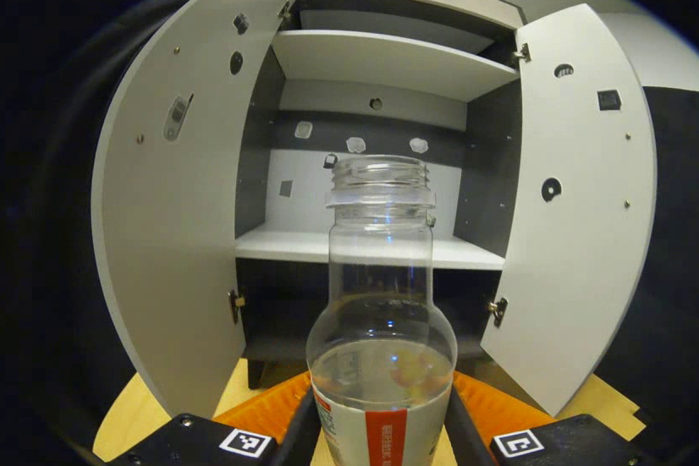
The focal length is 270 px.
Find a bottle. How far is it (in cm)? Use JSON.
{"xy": [382, 346], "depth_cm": 9.3}
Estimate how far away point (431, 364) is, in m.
0.096
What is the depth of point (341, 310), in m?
0.099
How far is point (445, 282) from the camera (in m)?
0.708
